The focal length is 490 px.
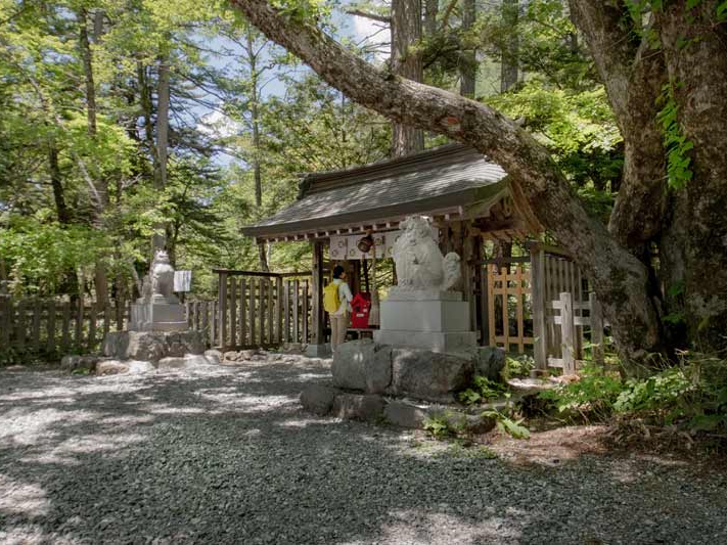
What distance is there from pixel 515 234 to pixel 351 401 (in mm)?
5964

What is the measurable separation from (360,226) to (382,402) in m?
4.72

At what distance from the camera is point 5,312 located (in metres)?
9.64

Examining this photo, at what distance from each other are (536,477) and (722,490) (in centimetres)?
103

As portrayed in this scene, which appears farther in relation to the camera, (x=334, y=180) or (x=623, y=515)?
(x=334, y=180)

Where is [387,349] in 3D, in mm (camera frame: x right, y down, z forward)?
(247, 812, 5158)

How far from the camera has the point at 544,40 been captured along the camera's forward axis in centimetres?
1250

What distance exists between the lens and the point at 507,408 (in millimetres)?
4604

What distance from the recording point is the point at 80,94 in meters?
12.4

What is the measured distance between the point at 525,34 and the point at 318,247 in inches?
290

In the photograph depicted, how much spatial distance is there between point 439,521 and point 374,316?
767 centimetres

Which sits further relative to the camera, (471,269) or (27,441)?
(471,269)

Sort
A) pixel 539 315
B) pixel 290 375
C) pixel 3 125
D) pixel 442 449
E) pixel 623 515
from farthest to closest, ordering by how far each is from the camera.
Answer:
pixel 3 125 → pixel 290 375 → pixel 539 315 → pixel 442 449 → pixel 623 515

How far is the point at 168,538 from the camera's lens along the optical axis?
7.78ft

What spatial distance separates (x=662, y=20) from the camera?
4.22m

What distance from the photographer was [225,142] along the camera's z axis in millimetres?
18246

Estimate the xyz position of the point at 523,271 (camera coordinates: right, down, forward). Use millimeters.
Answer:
(3120, -22, 9618)

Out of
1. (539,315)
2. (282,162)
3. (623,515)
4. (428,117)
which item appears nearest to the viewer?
(623,515)

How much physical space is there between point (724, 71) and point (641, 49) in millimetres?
758

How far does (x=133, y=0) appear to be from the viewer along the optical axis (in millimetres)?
14576

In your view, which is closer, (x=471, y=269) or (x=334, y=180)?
(x=471, y=269)

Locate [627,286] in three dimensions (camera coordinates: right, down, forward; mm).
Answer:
(2410, 130, 4517)

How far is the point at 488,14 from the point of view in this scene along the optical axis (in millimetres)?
13156
